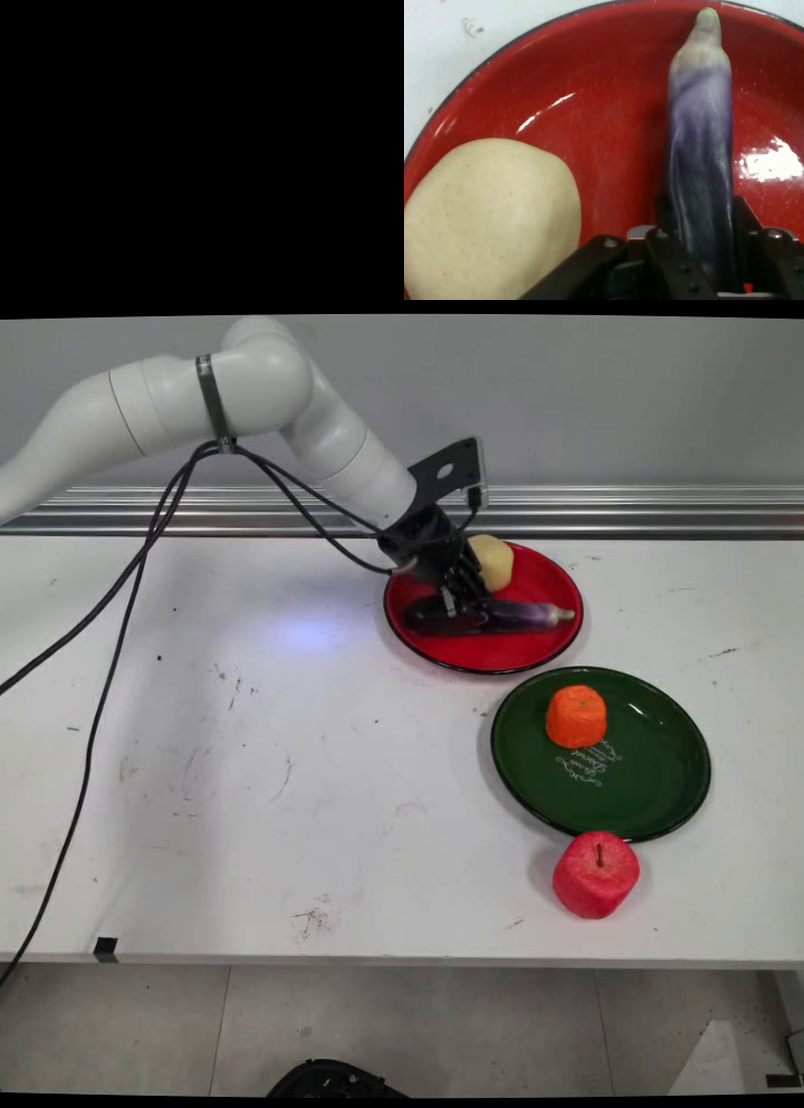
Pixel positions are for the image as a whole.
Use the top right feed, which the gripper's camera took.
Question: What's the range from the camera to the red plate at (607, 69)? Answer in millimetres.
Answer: 250

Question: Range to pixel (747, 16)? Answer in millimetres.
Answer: 218

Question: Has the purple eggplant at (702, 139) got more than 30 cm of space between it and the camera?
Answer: nope

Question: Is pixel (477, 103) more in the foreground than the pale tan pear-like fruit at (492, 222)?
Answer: nope

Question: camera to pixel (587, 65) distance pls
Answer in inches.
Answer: 9.8

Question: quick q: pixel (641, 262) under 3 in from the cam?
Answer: nope

